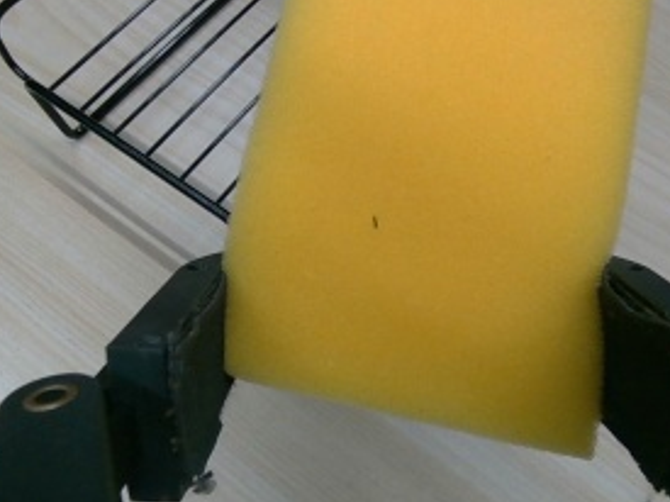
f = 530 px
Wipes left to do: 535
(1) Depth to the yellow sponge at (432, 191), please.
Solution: 9.0 centimetres.
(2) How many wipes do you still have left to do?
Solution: 535 wipes
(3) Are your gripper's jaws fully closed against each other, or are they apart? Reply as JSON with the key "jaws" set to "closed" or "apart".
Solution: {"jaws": "apart"}
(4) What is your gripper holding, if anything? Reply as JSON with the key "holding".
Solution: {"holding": "yellow sponge"}
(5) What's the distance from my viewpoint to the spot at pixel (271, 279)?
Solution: 9.2 centimetres.
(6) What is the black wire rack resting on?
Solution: The black wire rack is resting on a light wood-grain surface.
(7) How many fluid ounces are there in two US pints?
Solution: There are 32 US fluid ounces in two US pints.
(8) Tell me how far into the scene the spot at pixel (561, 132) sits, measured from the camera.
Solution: 8.9 centimetres.
